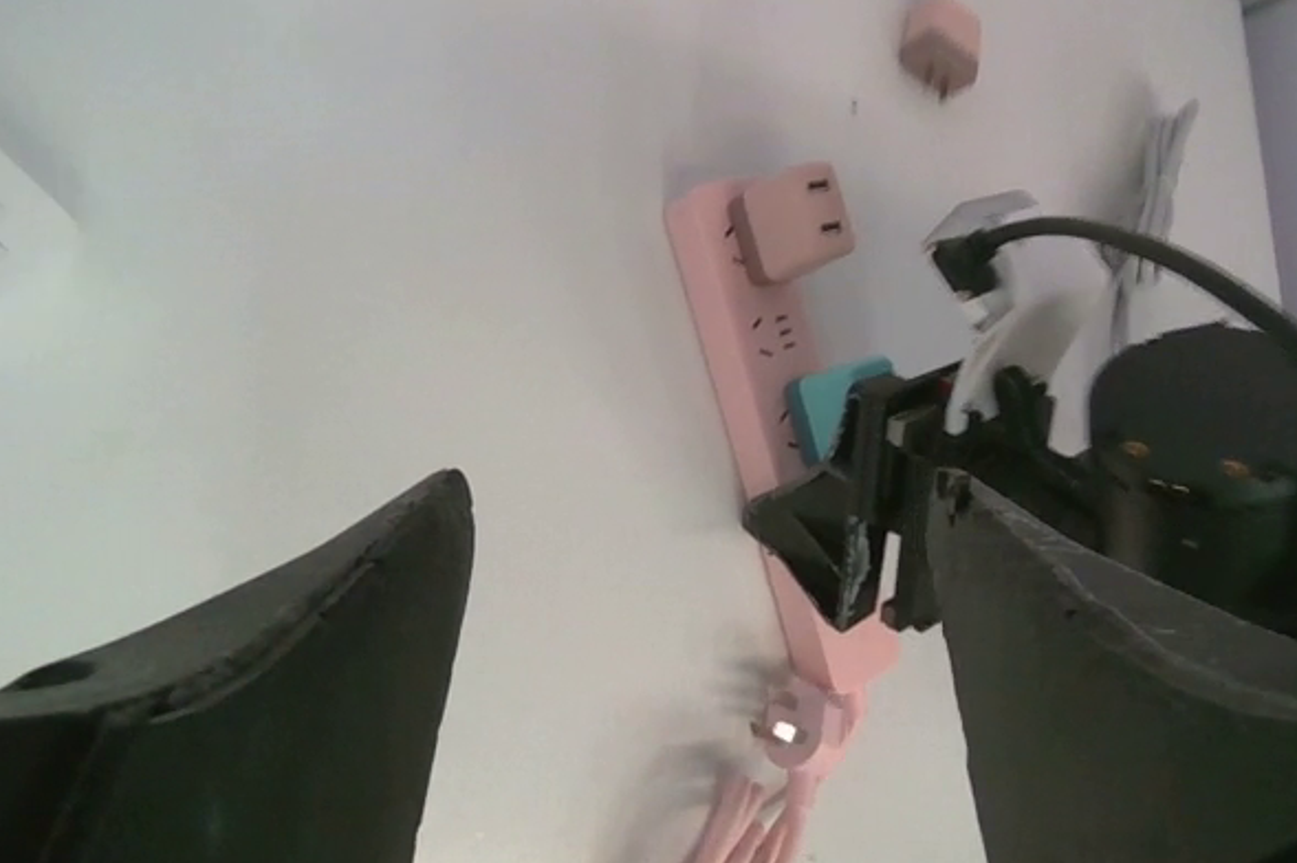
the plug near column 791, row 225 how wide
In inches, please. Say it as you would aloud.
two inches
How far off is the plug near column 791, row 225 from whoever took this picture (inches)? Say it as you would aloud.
fifteen inches
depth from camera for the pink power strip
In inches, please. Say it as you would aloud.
sixteen inches
